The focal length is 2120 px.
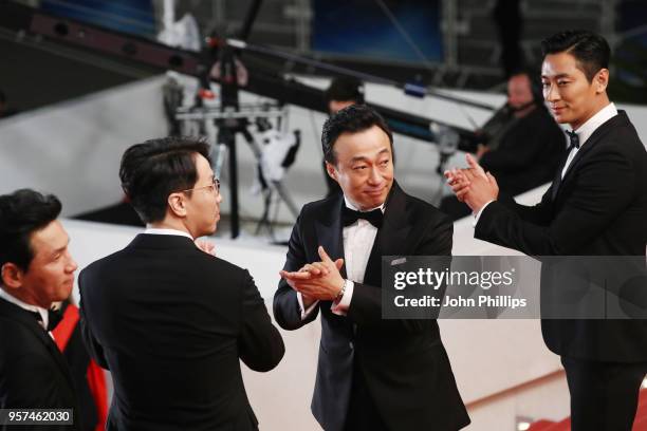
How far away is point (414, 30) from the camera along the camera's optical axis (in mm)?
15187

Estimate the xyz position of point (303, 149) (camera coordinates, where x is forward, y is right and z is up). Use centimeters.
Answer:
(1303, -12, 41)

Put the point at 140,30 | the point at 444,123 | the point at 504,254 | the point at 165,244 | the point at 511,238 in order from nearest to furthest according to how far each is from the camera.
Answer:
1. the point at 165,244
2. the point at 511,238
3. the point at 504,254
4. the point at 444,123
5. the point at 140,30

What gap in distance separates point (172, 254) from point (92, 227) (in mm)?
3854

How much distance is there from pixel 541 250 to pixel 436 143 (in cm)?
618

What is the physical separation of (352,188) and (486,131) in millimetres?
6271

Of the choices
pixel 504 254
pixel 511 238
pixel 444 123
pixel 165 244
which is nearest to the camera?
pixel 165 244

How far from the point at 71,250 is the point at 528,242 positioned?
130 inches

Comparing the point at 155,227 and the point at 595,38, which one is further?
the point at 595,38

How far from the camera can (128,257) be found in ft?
13.1

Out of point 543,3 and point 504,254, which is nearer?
point 504,254

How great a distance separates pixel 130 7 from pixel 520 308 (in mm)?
9454

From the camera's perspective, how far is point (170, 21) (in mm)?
12359

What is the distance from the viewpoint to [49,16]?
1121 centimetres

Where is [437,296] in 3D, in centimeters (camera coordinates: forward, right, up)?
(437, 23, -17)

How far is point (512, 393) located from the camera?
7051 millimetres

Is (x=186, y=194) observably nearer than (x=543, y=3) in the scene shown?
Yes

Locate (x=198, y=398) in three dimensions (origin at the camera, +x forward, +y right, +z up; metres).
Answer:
(3.97, -0.23, -0.34)

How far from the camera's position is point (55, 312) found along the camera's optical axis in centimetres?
435

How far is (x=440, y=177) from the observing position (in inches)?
491

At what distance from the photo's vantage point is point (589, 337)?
478 centimetres

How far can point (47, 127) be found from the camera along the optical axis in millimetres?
11828

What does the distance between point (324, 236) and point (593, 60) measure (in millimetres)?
751
